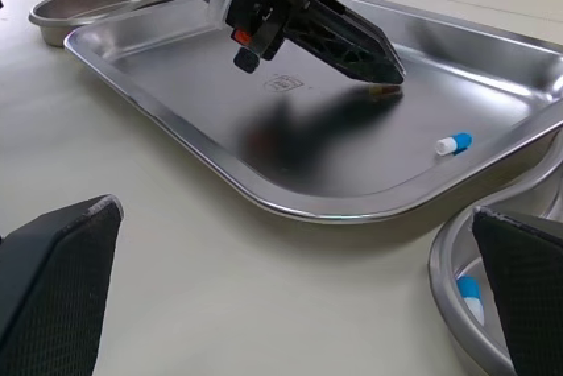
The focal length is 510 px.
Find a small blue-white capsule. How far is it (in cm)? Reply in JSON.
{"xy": [460, 139], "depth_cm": 24.3}
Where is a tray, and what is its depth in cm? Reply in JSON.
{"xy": [364, 140], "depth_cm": 26.5}
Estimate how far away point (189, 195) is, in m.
0.239
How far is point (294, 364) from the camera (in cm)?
16.1
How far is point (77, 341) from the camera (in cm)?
7.8
